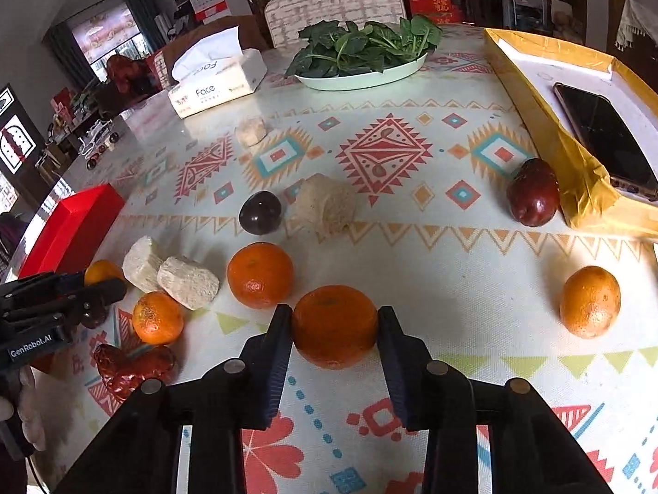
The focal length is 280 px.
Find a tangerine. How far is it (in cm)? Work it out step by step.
Position in the image: (334, 319)
Edge pixels: (334, 285), (334, 369)
Apparent size = 369 - 285 = 84 px
True size ≈ 3.4 cm
Depth = focal length * true size / apparent size = 280 * 3.4 / 84 = 11.3 cm
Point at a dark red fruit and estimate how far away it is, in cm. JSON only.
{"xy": [532, 192], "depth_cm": 11.8}
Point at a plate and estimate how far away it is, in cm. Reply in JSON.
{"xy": [370, 80], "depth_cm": 26.5}
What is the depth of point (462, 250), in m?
0.140
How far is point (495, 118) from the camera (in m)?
0.200
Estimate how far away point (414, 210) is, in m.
0.164
